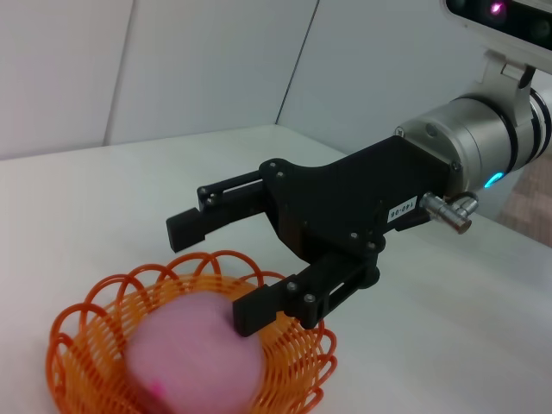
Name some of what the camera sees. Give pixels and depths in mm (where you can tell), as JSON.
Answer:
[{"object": "basket", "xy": [86, 320]}, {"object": "peach", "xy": [195, 359], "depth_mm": 216}]

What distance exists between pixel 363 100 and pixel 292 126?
0.426 ft

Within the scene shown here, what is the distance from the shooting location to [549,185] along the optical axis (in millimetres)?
3617

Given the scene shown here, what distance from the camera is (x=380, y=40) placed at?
0.815 meters

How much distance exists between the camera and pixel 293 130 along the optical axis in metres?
0.901

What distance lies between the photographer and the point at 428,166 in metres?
0.269

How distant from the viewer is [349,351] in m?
0.360

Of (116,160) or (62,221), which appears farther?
(116,160)

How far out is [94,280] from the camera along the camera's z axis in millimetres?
340

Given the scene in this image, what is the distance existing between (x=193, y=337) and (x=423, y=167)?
141 mm

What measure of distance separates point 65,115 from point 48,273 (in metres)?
0.212

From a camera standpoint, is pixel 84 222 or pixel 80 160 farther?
pixel 80 160

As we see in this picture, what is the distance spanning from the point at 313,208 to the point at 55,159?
1.068 feet

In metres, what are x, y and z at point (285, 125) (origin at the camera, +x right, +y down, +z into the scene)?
(0.027, -0.146, 0.910)

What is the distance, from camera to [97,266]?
1.165 ft

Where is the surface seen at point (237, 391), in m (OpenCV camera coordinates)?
(-0.013, 0.075, 0.218)

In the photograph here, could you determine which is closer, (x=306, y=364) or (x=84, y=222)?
(x=306, y=364)

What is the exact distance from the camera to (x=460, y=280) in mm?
534
